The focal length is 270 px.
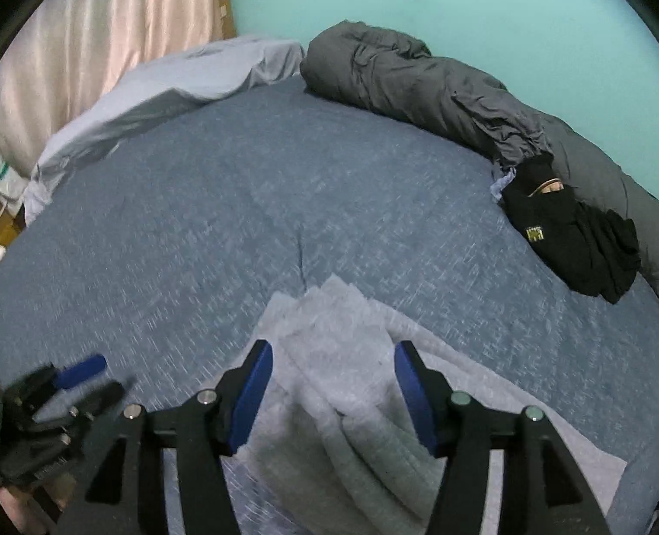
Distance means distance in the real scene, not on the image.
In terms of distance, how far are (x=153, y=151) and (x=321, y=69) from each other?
47.3 cm

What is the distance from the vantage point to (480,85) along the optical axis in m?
0.448

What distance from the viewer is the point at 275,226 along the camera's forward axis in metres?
0.338

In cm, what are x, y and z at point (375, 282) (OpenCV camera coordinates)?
(5.0, 1.6, 29.0)

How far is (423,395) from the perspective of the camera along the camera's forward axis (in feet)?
0.256

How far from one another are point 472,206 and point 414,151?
0.177 meters

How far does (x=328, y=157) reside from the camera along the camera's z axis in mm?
450

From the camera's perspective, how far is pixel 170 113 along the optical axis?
57.5 centimetres

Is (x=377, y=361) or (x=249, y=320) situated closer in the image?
(x=377, y=361)

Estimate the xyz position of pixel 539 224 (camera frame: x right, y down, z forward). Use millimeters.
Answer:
(344, -75, 337)

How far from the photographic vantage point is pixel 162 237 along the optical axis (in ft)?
1.039

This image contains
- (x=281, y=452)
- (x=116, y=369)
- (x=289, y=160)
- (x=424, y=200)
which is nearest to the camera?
(x=281, y=452)

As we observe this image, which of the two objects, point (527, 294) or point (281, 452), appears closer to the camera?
point (281, 452)

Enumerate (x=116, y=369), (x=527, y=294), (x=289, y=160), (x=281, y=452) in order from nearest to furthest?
(x=281, y=452), (x=116, y=369), (x=527, y=294), (x=289, y=160)

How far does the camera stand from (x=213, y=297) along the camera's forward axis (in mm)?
268

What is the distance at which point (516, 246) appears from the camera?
1.116ft

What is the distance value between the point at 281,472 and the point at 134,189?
0.505 m

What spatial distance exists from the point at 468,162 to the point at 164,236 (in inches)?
22.60

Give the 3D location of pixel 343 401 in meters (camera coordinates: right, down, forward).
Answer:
(0.010, 0.094, 0.172)

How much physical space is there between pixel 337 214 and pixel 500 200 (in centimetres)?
31.0

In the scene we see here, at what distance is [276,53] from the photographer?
2.484ft

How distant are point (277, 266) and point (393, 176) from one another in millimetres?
257

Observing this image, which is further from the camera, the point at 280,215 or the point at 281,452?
the point at 280,215
